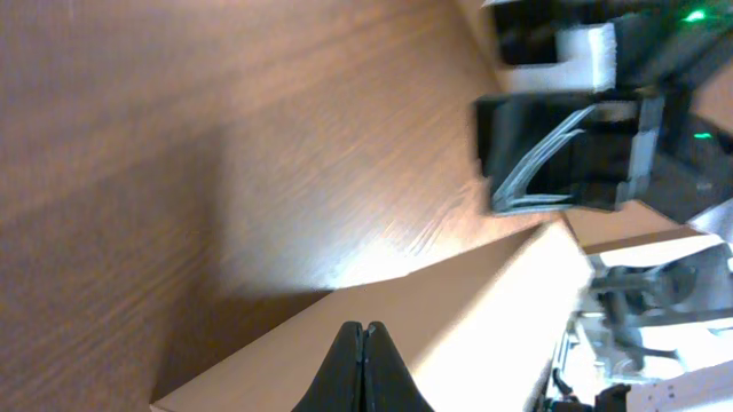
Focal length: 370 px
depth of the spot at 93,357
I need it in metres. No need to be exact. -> 0.24 metres
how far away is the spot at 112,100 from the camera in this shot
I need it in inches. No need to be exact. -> 12 inches
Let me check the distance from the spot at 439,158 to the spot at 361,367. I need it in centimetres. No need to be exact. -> 55 centimetres
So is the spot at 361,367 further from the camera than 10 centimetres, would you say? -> No
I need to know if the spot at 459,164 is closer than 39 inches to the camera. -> Yes
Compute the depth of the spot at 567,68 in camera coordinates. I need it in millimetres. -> 211 millimetres
